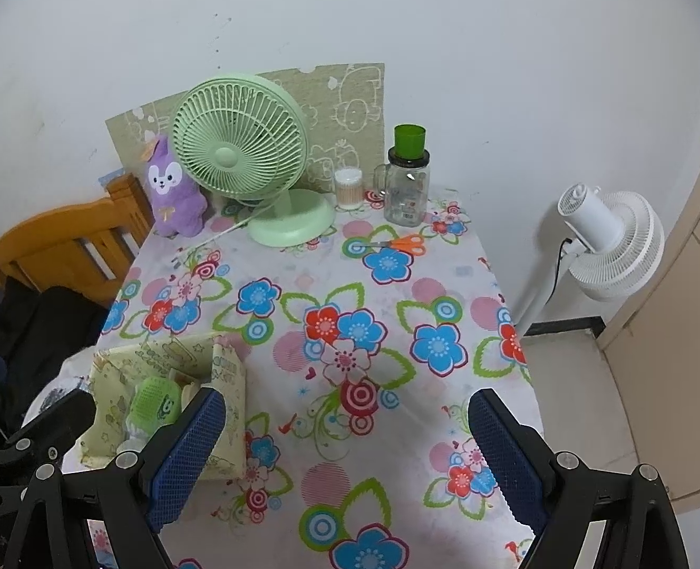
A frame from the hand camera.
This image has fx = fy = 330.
Input: Give the depth of point (314, 279) relative to the camera. I need it in millimeters. Leave out the unit.
Output: 528
Input: Give me the depth of point (222, 229). I need it in millimeters. Leave out the unit.
Output: 638
Input: Is point (356, 349) further away from the camera than point (608, 351)? True or false?
Output: false
